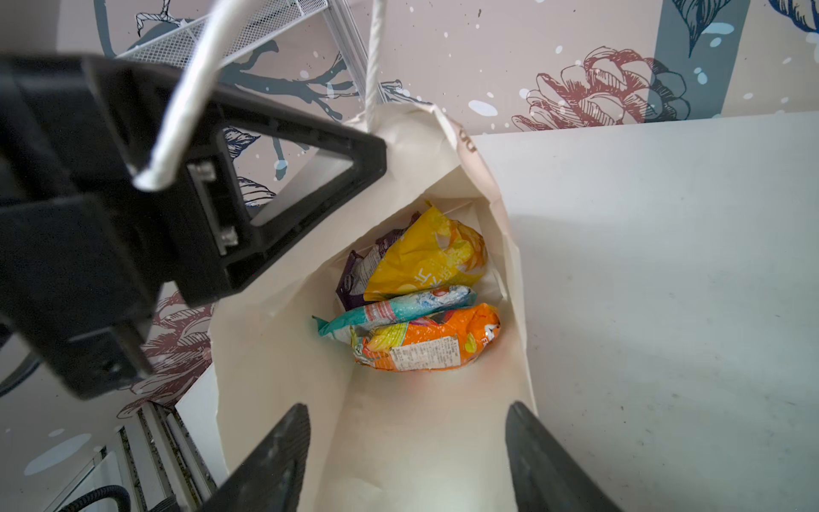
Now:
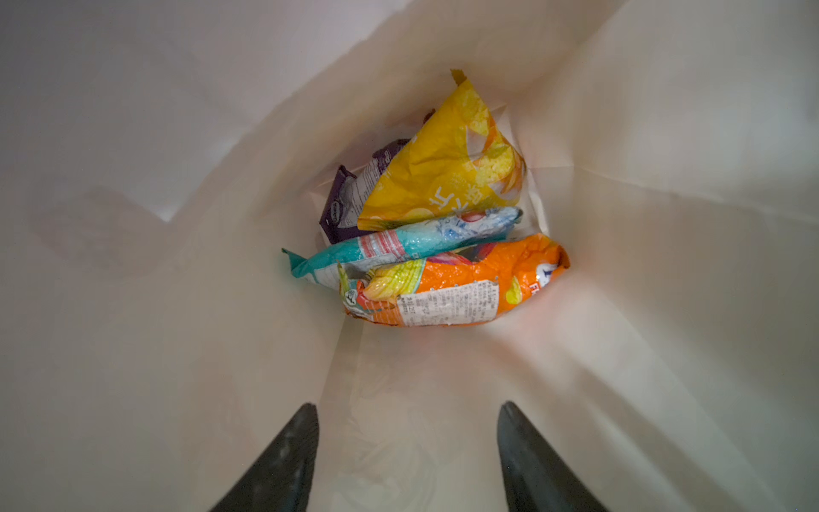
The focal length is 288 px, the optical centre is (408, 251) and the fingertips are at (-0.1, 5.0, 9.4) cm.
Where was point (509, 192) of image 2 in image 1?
[473, 269]
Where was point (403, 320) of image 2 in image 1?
[395, 365]
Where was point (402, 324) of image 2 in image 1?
[396, 369]
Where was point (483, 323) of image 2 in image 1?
[454, 367]
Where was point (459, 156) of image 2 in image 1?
[433, 248]
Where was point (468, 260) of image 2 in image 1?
[436, 322]
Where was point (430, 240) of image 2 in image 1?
[412, 309]
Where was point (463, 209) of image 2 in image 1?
[436, 285]
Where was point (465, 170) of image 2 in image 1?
[439, 256]
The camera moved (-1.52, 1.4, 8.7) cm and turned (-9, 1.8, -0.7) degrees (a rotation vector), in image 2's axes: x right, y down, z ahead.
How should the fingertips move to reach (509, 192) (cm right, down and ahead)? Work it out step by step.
Same point in image 1: (473, 269)
Lens distortion: small
Without the rotation = (473, 269) rotated by (9, -1.8, 0.7) degrees = (464, 224)
Parallax in x = 464 − 509 = -45 px
Pixels from centre = 464 − 408 = 56 px
Depth = (focal length × move right − pixels from centre × move ahead) ÷ parallax = (288 × (-1.52) − 56 × 8.7) ÷ (-45) = (-437.76 − 487.2) ÷ (-45) = -924.96 ÷ (-45) = 20.6 cm
Right of the camera ≈ 7.3 cm
Down from the camera ≈ -3.9 cm
Offset = (right, down, depth) − fingertips = (7.3, -3.9, 20.6) − (-0.1, 5.0, 9.4) = (7.4, -8.9, 11.2) cm
Would the fingertips close on that exact spot? no
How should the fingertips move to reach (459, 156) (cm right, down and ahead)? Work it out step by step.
Same point in image 1: (433, 248)
Lens distortion: small, but non-square pixels can throw off triangulation
Estimated depth ≈ 19.9 cm
Right of the camera ≈ 3.5 cm
Down from the camera ≈ -6.1 cm
Offset = (right, down, depth) − fingertips = (3.5, -6.1, 19.9) − (-0.1, 5.0, 9.4) = (3.6, -11.1, 10.5) cm
Would the fingertips close on that exact spot? no
